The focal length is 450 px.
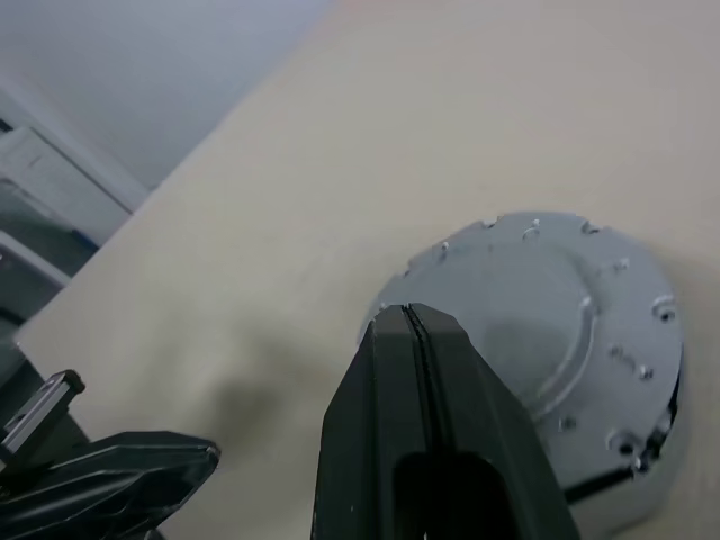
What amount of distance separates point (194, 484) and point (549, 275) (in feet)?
0.41

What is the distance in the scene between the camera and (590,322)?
104 millimetres

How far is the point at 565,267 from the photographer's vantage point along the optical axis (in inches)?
4.60

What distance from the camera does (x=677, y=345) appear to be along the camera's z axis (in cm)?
9.4

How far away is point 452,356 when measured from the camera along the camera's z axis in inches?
2.75

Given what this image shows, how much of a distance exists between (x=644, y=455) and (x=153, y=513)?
0.454ft

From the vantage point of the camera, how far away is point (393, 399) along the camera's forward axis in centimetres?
6.3

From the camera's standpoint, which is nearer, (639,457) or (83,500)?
(639,457)

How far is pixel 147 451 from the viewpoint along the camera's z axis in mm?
141

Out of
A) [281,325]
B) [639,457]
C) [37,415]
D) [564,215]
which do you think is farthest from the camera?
[281,325]

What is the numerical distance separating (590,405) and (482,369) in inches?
1.66

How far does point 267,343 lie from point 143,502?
119mm

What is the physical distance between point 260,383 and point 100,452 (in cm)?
9.5

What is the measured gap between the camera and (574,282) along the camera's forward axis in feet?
0.37

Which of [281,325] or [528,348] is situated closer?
[528,348]

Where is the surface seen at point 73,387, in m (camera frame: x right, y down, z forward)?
(-0.127, 0.053, 0.198)

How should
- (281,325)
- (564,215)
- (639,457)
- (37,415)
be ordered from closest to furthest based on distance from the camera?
(639,457), (564,215), (37,415), (281,325)

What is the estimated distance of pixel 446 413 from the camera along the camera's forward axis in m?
0.06

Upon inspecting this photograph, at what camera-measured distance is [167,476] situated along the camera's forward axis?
0.14m

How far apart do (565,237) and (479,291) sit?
0.090 feet

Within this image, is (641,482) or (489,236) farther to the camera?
(489,236)

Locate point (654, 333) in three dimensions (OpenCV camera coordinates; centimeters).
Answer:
(6.6, 1.4, 9.8)

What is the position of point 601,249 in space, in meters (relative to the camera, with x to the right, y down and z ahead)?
(0.064, -0.005, 0.116)
